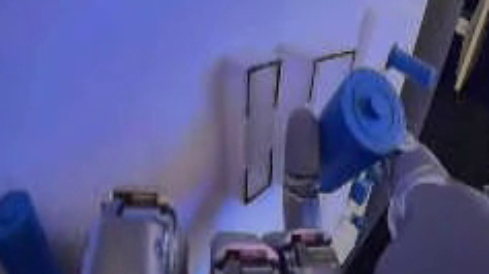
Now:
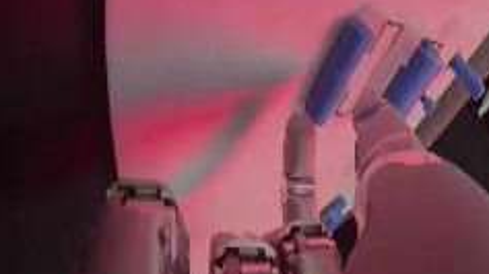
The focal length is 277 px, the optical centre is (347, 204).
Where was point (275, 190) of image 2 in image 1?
out of view
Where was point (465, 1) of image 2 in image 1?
out of view
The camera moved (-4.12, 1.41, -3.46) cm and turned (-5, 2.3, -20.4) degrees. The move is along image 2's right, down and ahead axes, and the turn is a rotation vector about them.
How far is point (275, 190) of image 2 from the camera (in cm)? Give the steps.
Match in image 1: out of view, so can't triangulate
Depth by eye ~ 20.3 cm
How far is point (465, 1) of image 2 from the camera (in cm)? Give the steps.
Match in image 1: out of view, so can't triangulate
Depth by eye ~ 18.9 cm
